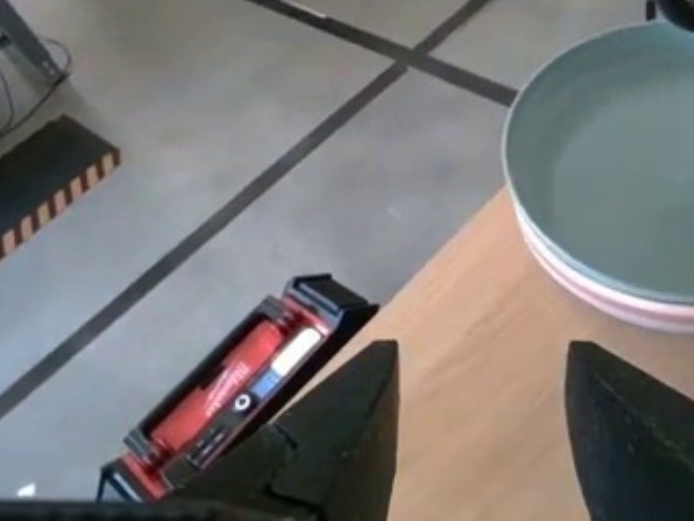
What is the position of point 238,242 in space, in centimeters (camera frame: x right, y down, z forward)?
(-30.2, -5.0, 195.8)

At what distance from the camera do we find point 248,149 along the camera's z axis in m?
2.226

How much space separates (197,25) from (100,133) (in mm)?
660

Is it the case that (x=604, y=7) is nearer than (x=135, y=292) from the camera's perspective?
No

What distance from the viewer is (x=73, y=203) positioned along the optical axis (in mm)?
2306

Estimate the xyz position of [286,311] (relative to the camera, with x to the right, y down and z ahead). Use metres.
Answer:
(-0.102, 0.088, 1.185)

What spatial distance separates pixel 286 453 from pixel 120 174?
2.403 metres

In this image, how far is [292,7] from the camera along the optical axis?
2.730 metres

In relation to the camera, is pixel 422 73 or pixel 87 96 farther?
pixel 87 96

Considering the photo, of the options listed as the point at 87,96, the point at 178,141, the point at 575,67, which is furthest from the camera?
the point at 87,96

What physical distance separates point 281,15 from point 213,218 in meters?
1.089

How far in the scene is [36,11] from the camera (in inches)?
132.58

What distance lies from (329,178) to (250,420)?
1.062m

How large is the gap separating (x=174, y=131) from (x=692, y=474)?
2.471m

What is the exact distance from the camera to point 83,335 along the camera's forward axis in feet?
6.269

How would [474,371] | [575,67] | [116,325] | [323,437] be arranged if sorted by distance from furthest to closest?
[116,325] > [575,67] > [474,371] > [323,437]

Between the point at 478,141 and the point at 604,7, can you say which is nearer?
the point at 478,141

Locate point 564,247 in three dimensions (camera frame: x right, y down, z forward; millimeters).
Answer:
(109, -7, 323)

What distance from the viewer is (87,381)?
1.802 metres

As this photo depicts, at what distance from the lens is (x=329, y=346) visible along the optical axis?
1.131m

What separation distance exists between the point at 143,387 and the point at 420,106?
115.4 cm

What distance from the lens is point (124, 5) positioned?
10.374ft

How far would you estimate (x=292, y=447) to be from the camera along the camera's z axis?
0.070m
